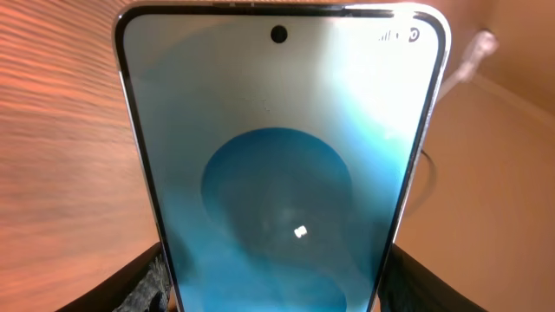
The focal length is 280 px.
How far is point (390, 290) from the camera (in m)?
0.08
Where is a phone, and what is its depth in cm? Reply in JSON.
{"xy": [280, 92], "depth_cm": 6.3}
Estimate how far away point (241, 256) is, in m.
0.08
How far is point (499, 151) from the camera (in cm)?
76.7
